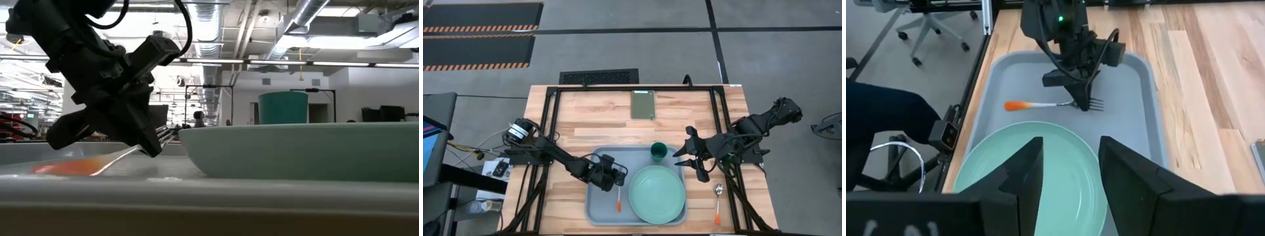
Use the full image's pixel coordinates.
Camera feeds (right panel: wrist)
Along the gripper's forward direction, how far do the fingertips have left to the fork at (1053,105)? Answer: Approx. 37.6 centimeters
